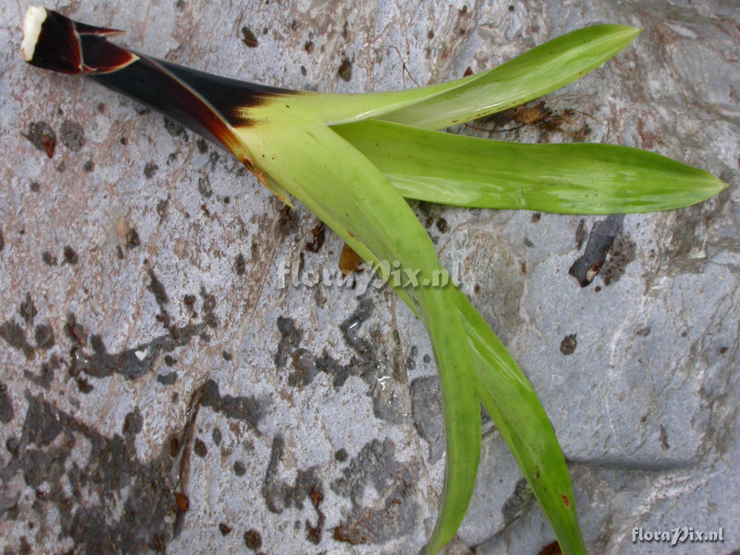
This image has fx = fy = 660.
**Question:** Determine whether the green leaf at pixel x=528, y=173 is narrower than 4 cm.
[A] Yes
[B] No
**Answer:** [A]

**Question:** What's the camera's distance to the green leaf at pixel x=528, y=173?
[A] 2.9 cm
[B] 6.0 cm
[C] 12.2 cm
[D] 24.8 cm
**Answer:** [D]

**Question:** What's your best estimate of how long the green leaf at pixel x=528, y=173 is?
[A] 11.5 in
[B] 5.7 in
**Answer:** [B]

